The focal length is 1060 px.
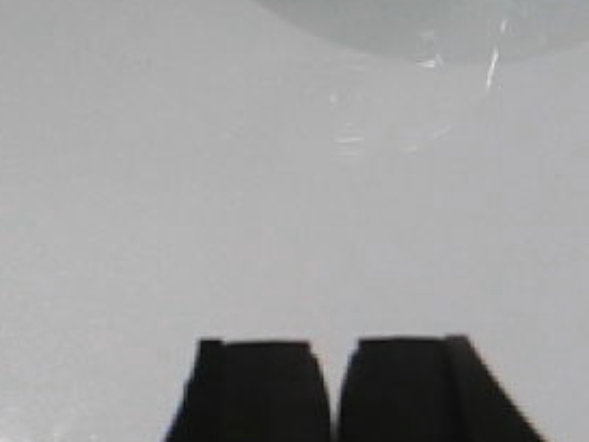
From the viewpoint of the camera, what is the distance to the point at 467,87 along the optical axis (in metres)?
0.519

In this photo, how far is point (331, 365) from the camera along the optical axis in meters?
0.395

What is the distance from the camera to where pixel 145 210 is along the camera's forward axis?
45.3cm

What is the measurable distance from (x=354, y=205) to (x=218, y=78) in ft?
0.360

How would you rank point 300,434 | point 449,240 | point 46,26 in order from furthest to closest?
point 46,26 > point 449,240 > point 300,434

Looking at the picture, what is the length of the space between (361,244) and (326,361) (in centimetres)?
6.1

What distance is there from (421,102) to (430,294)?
0.406 feet

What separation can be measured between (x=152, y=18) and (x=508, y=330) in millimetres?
261

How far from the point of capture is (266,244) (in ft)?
1.436

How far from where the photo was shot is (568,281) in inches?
16.86

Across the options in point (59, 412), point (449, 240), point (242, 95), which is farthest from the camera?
point (242, 95)

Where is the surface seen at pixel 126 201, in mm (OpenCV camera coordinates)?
(-72, -9, 458)

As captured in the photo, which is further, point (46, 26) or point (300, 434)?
point (46, 26)

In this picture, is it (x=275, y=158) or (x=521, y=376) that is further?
(x=275, y=158)

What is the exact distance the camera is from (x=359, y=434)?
104 mm

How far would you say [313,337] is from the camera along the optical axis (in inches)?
15.90

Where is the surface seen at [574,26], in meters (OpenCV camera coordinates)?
(0.150, -0.104, 0.560)

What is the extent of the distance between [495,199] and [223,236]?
0.119 metres

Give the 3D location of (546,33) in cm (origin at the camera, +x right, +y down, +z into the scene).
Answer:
(13.4, -9.9, 55.5)

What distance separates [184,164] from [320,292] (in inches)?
3.75

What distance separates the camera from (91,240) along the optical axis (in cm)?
44.2

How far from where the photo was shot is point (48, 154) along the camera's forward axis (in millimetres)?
479

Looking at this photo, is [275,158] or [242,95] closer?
[275,158]
